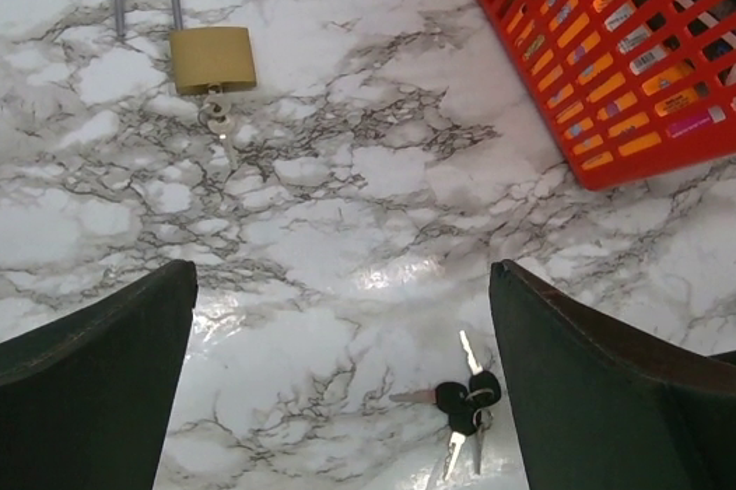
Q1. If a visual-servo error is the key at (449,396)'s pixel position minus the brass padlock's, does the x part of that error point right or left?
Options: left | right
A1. right

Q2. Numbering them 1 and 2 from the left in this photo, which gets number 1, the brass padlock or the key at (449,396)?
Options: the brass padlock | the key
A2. the brass padlock

